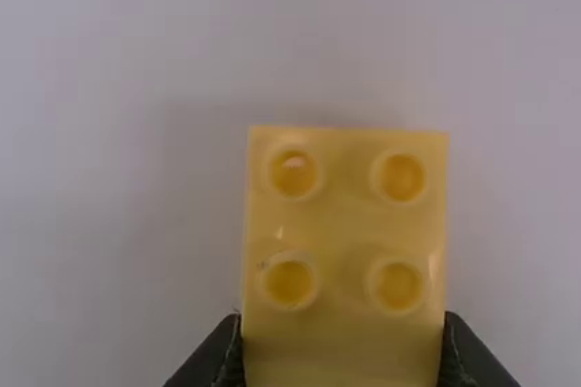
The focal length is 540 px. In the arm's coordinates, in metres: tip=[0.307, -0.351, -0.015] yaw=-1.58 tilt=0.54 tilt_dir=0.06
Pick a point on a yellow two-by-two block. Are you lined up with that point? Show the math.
Yellow two-by-two block: pixel (345, 263)
Going straight down, the gripper lands at: (332, 345)
Gap right in the picture ~ 0.003 m
Gap up in the picture ~ 0.016 m
Picture right, in the arm's axes = (cos(yaw), sin(yaw)) = (cos(-1.58), sin(-1.58)) = (-0.009, -1.000)
Picture up, in the arm's axes = (-sin(yaw), cos(yaw)) = (1.000, -0.009)
Move = gap right * picture right + gap up * picture up = 0.003 * (-0.009, -1.000) + 0.016 * (1.000, -0.009) = (0.016, -0.003) m
New position = tip + move = (0.307, -0.351) + (0.016, -0.003) = (0.323, -0.354) m
Distance to move = sqrt(0.016**2 + (-0.003)**2) = 0.016 m
Lined up (within 0.02 m)? 0.016 < 0.02, so yes
